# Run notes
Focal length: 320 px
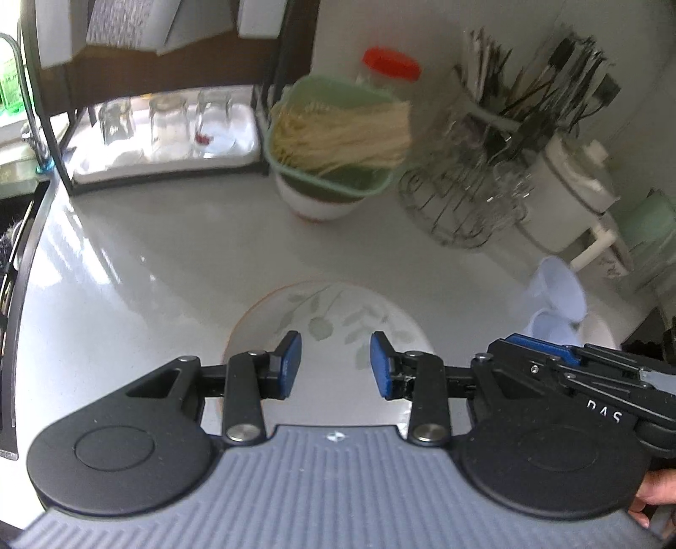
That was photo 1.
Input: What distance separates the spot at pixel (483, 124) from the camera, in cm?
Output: 44.6 cm
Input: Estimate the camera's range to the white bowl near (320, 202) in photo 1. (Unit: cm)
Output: 32.1 cm
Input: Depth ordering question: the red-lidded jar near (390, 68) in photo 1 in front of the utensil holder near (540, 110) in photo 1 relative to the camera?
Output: yep
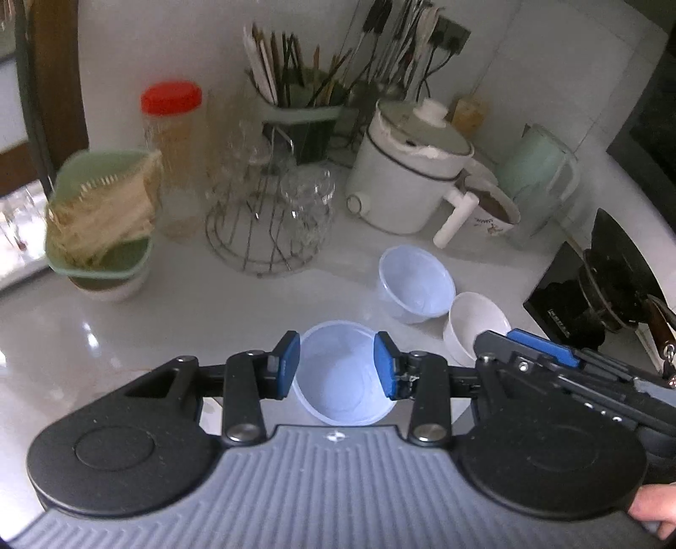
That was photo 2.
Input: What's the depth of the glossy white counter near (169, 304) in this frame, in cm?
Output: 34.2 cm
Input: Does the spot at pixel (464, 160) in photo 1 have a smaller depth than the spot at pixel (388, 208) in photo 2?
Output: yep
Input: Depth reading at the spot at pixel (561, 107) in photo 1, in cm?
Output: 48.4 cm
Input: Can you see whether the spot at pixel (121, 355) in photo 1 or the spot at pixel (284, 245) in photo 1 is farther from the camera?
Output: the spot at pixel (284, 245) in photo 1
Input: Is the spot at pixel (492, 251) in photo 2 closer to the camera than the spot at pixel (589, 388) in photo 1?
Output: nope
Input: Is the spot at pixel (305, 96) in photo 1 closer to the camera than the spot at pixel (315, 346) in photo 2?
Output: yep
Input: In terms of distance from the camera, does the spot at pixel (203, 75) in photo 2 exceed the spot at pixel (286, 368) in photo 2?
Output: yep
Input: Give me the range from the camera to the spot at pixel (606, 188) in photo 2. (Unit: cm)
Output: 69.6 cm
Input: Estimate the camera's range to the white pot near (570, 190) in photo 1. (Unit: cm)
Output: 41.3 cm
